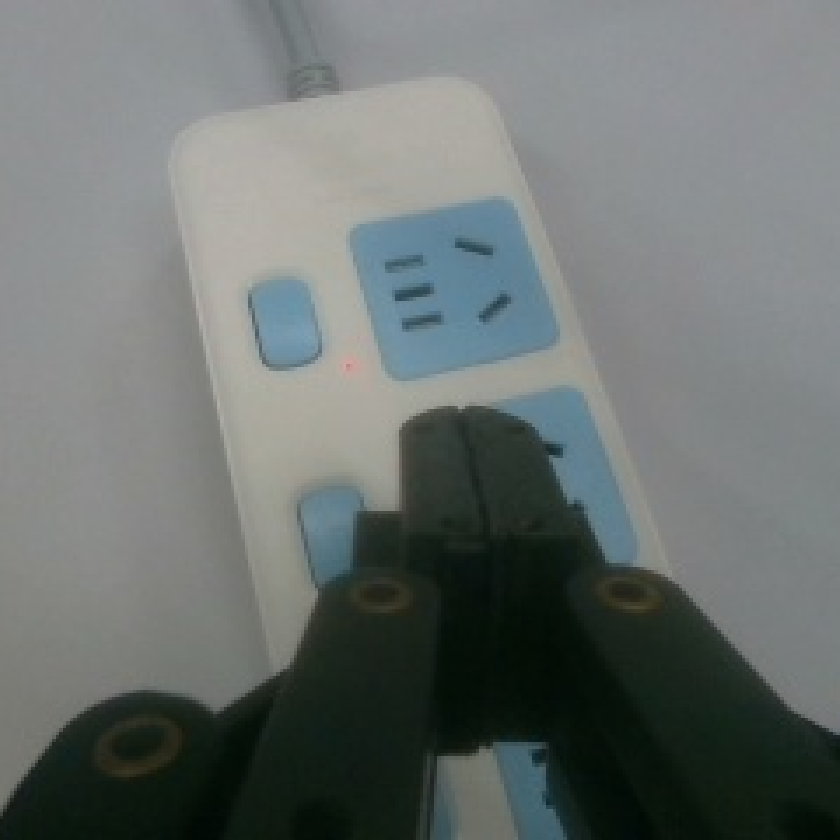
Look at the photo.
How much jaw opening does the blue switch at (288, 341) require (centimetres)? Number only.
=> 1.0
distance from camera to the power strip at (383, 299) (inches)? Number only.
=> 5.7
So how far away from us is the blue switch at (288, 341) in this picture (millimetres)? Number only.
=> 142
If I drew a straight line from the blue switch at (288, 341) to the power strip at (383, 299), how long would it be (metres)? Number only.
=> 0.020
